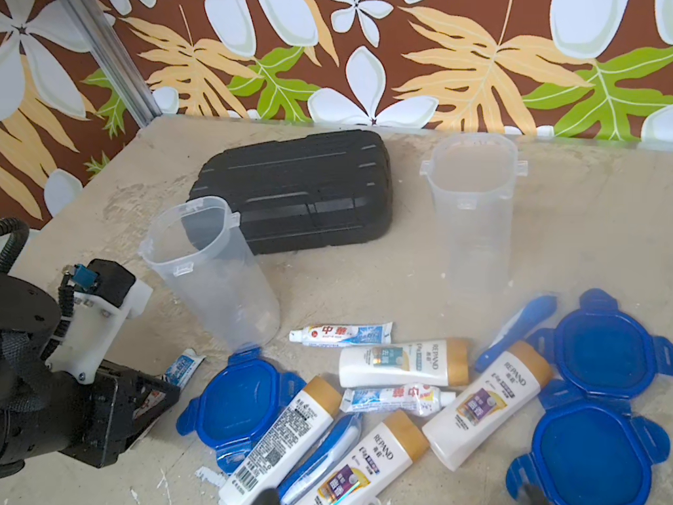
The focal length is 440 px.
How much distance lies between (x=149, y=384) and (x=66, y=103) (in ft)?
1.914

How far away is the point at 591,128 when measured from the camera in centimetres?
56.1

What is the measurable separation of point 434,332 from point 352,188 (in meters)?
0.174

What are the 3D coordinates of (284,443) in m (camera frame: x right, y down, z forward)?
(-0.041, 0.151, 0.381)

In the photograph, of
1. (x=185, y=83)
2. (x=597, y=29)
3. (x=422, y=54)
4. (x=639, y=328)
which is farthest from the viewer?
(x=185, y=83)

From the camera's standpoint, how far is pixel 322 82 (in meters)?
0.707

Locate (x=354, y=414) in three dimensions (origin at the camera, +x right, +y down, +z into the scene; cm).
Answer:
(1.8, 13.4, 39.4)

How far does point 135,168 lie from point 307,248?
0.390 meters

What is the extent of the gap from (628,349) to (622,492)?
4.48 inches

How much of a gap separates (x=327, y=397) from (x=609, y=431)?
236 mm

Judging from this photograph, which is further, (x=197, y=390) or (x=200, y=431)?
(x=197, y=390)

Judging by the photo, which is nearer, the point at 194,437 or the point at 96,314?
the point at 96,314

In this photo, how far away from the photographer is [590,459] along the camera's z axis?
0.317 meters

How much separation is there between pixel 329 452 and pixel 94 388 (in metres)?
0.196

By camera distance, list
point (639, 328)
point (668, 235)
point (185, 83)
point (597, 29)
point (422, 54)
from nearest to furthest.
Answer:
point (639, 328), point (668, 235), point (597, 29), point (422, 54), point (185, 83)

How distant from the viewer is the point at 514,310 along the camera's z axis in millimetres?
423

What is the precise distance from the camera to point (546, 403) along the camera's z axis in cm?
35.0

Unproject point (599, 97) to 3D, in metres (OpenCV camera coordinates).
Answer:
(0.338, -0.185, 0.530)

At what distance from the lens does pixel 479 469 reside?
13.57 inches

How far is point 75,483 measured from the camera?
1.465 feet

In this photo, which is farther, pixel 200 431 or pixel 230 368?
pixel 230 368

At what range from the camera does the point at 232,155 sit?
1.969ft

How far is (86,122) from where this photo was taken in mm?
843
